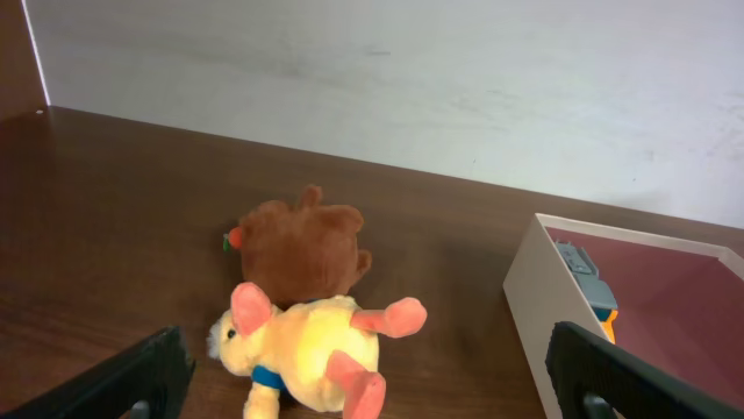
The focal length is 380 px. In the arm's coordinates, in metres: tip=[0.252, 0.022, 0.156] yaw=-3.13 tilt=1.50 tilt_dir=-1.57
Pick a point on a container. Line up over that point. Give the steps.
Container: at (541, 296)
Where the gripper would land: below the image
Offset right in the image ≈ 0.169 m
Offset up in the image ≈ 0.179 m
Image right, in the arm's axes = (cos(yaw), sin(yaw)) = (cos(-3.13), sin(-3.13)) = (-1.000, -0.012)
Image up, in the arm's axes = (-sin(yaw), cos(yaw)) = (0.012, -1.000)
Move = offset right · image right + offset up · image up = 0.169 · (-1.000, -0.012) + 0.179 · (0.012, -1.000) = (-0.167, -0.181) m
New position = tip + move = (0.252, 0.022) + (-0.167, -0.181) = (0.085, -0.159) m
Distance to move = √((-0.167)² + (-0.181)²) = 0.246 m
Lined up before moving (within 0.02 m)? 0.246 ≥ 0.02, so no
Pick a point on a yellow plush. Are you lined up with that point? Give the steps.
Yellow plush: at (309, 342)
Where the gripper would land: below the image
Offset right in the image ≈ -0.019 m
Offset up in the image ≈ 0.086 m
Image right, in the arm's axes = (cos(yaw), sin(yaw)) = (cos(-3.13), sin(-3.13)) = (-1.000, -0.012)
Image up, in the arm's axes = (-sin(yaw), cos(yaw)) = (0.012, -1.000)
Move = offset right · image right + offset up · image up = -0.019 · (-1.000, -0.012) + 0.086 · (0.012, -1.000) = (0.020, -0.086) m
New position = tip + move = (0.252, 0.022) + (0.020, -0.086) = (0.272, -0.064) m
Distance to move = √(0.020² + (-0.086)²) = 0.088 m
Lined up (within 0.02 m)? 0.088 ≥ 0.02, so no
